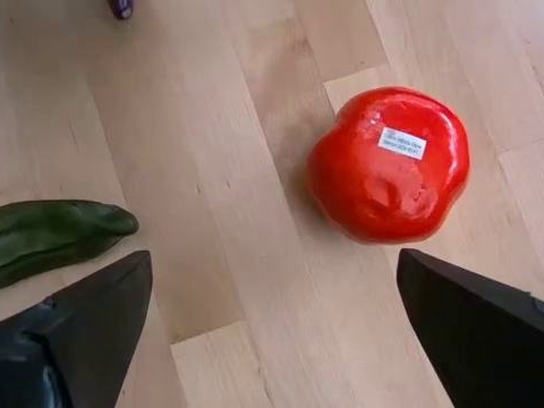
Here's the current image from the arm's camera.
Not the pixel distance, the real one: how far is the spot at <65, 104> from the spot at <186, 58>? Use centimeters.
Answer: Straight line: 8.0 cm.
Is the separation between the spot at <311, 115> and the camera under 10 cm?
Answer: no
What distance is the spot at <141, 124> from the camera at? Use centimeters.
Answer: The camera is 21.9 cm from the spot at <141, 124>.
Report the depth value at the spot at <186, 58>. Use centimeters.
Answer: Somewhere near 22.8 cm.
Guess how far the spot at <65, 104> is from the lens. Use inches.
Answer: Approximately 8.4 in.
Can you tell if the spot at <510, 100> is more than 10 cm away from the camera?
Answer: yes
